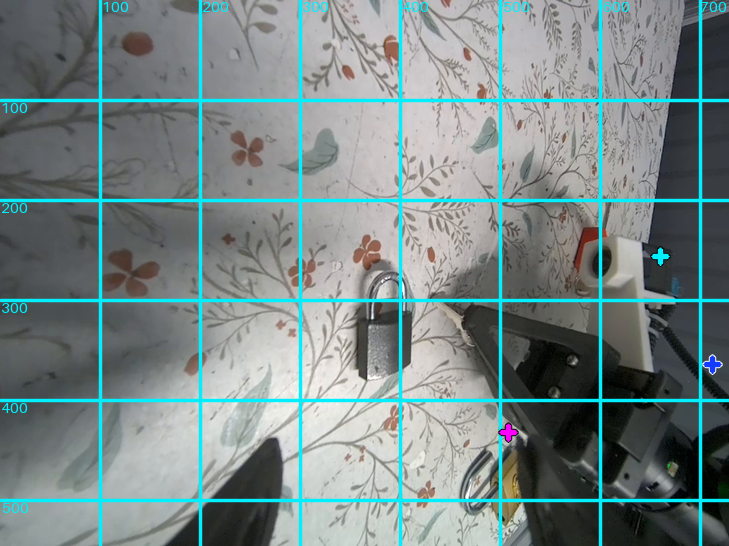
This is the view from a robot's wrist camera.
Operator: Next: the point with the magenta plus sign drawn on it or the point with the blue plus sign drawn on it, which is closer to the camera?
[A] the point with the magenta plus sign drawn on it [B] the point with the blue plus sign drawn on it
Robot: A
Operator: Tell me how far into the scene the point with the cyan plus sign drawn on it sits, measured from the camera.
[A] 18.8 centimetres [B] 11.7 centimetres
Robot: A
